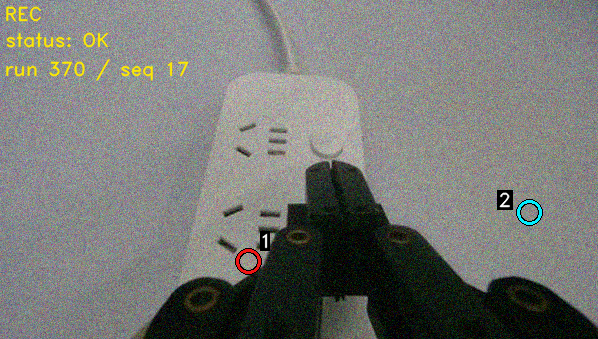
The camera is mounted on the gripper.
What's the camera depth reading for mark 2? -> About 16.0 centimeters.
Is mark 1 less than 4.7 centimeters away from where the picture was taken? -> Nope.
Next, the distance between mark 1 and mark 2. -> It's about 14.9 centimeters.
